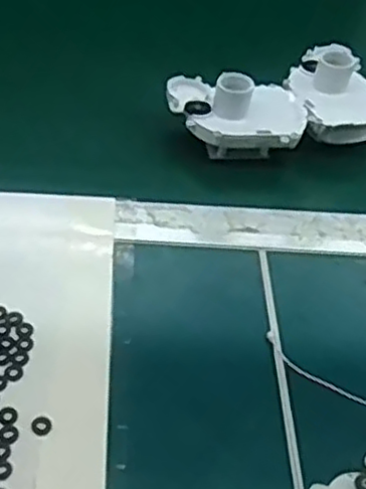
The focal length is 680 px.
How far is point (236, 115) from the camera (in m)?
0.501
